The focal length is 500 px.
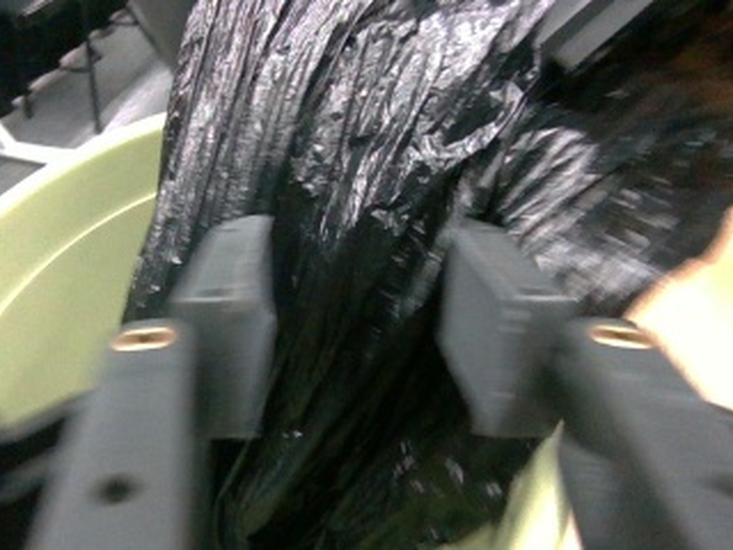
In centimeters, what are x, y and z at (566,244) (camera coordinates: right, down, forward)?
(4.4, -0.7, 11.4)

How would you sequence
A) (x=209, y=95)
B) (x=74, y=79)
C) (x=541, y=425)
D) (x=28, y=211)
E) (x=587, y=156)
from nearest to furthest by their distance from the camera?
1. (x=541, y=425)
2. (x=587, y=156)
3. (x=209, y=95)
4. (x=28, y=211)
5. (x=74, y=79)

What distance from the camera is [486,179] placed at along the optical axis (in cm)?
11.4

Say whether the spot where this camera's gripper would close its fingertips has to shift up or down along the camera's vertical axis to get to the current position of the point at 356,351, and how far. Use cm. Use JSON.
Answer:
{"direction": "down", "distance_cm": 2.4}

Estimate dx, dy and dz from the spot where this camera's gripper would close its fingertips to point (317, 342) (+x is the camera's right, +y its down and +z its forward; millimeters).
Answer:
(-8, 22, 20)

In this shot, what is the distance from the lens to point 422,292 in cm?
11.8

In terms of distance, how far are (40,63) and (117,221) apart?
2230mm

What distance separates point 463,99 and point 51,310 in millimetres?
184

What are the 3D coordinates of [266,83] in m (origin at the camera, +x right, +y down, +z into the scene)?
(-0.027, -0.051, 0.131)

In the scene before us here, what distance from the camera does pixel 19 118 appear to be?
72.97 inches

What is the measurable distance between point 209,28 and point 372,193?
2.96 inches

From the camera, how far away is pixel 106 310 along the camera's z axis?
0.692 ft

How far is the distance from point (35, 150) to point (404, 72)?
198.4 cm

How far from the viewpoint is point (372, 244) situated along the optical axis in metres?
0.118

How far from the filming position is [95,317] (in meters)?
0.208

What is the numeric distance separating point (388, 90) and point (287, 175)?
0.033m

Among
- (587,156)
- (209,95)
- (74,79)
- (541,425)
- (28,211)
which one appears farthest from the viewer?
(74,79)

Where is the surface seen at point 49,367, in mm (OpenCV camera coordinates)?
(-132, 39, 196)

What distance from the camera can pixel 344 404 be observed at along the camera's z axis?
0.428 feet

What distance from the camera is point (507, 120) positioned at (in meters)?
0.110

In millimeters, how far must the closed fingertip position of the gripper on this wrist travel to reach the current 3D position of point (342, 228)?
13

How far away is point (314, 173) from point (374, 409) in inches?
2.48

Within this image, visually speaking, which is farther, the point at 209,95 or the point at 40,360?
the point at 40,360

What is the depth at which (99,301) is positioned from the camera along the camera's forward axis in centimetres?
20.8

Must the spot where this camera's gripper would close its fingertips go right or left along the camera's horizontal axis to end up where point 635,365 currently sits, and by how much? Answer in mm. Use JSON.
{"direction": "right", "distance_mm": 45}

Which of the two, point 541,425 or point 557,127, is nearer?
point 541,425
